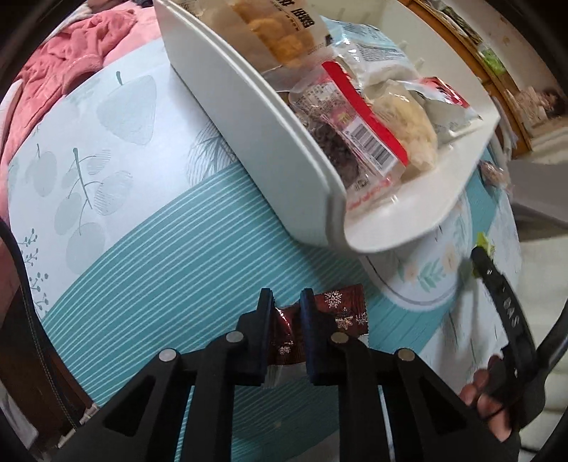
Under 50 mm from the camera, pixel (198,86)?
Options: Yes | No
No

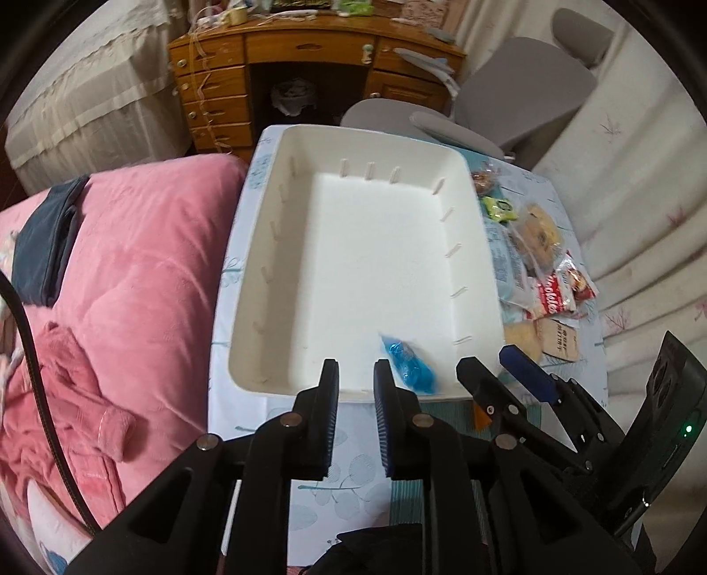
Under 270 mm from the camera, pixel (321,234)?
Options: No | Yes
No

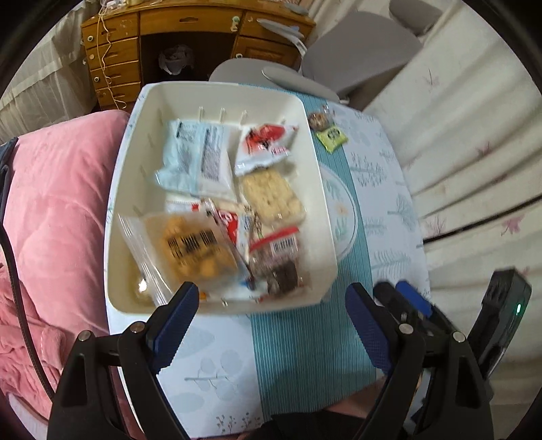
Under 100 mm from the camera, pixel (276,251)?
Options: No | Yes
No

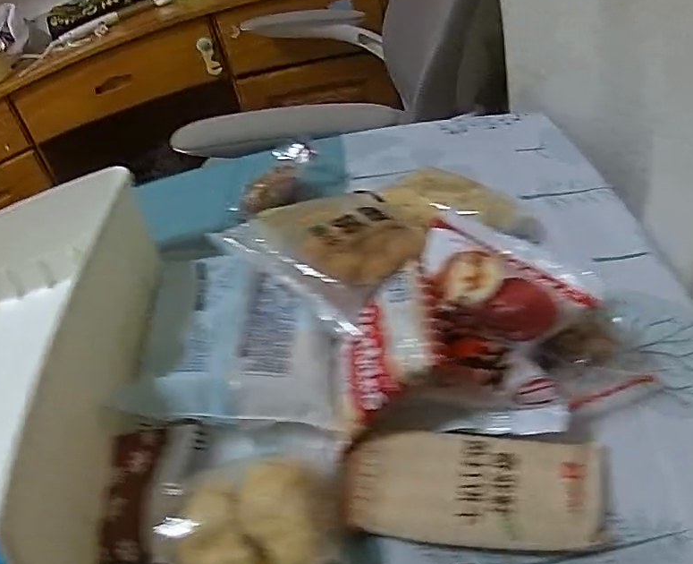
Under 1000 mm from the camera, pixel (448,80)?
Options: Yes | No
Yes

